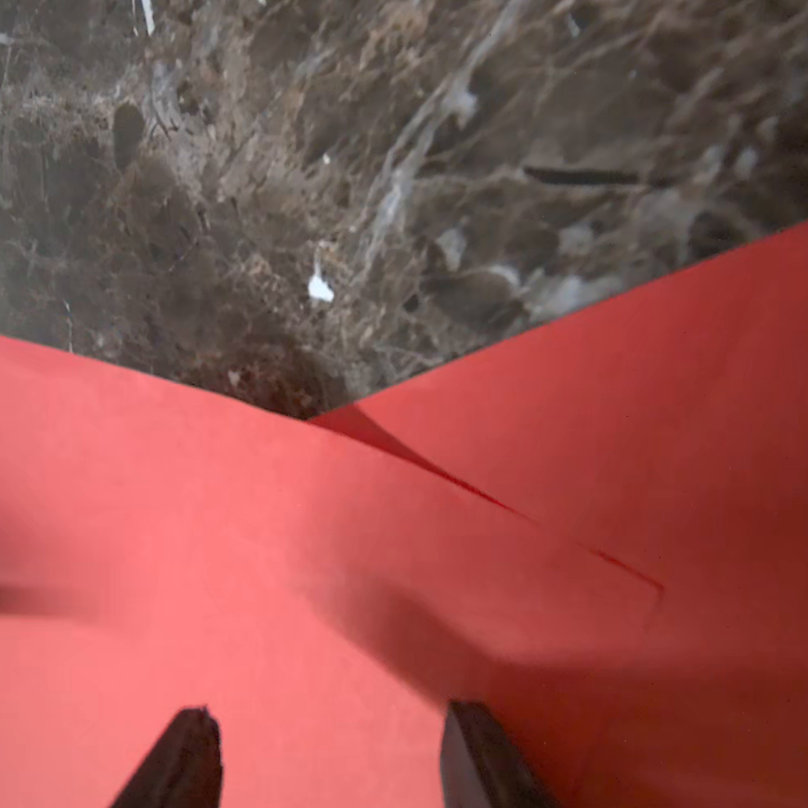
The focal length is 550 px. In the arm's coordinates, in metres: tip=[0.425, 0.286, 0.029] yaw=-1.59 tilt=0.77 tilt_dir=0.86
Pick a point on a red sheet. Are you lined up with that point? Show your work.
Red sheet: pixel (794, 736)
Where the gripper would land if lowered vertically: (377, 701)
Gap right in the picture ~ 0.063 m
Gap up in the picture ~ 0.013 m (as if seen from straight overhead; perspective puts the point's pixel below the landing spot)
Picture right, in the arm's axes = (cos(yaw), sin(yaw)) = (cos(-1.59), sin(-1.59)) = (-0.019, -1.000)
Picture up, in the arm's axes = (-sin(yaw), cos(yaw)) = (1.000, -0.019)
Move = gap right * picture right + gap up * picture up = 0.063 * (-0.019, -1.000) + 0.013 * (1.000, -0.019) = (0.012, -0.063) m
New position = tip + move = (0.425, 0.286) + (0.012, -0.063) = (0.437, 0.223) m
Distance to move = sqrt(0.012**2 + (-0.063)**2) = 0.064 m
Lined up (within 0.02 m)? 0.064 >= 0.02, so no
